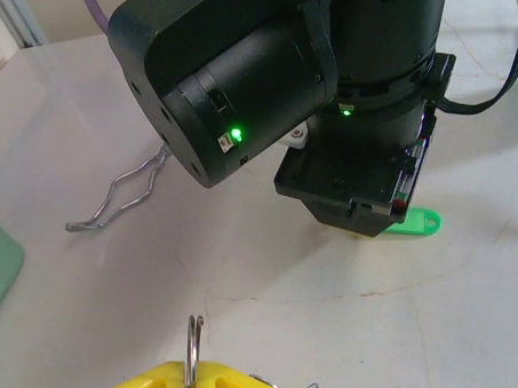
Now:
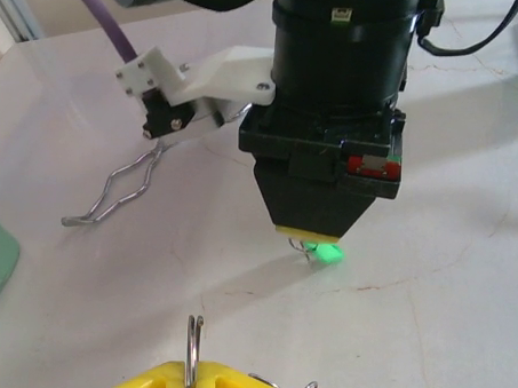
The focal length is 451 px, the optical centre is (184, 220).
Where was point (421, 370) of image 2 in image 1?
[425, 376]
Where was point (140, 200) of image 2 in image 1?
[143, 206]
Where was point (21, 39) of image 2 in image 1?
[25, 45]
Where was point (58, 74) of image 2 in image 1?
[62, 80]
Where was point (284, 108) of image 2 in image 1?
moved
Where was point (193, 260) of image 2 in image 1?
[197, 265]
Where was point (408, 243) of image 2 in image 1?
[411, 249]
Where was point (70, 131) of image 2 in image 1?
[74, 136]
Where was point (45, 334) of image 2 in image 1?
[49, 339]
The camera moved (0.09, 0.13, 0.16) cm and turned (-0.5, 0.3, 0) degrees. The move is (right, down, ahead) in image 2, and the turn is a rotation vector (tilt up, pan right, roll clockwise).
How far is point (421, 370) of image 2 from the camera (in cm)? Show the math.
Same point in image 1: (425, 376)
Lens distortion: small
With the camera's turn undone = (425, 376) rotated by (0.5, -0.3, 0) degrees = (421, 371)
Parallax in y = 371 - 370 = 1 px, too small to triangulate
Depth by eye: about 24.7 cm
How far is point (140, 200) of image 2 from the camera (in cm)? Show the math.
Same point in image 1: (143, 206)
Lens distortion: small
With the camera's turn undone = (143, 206) rotated by (0.5, -0.3, 0) degrees = (141, 202)
Parallax in y = 202 - 200 = 2 px, too small to triangulate
Depth by eye: about 41.0 cm
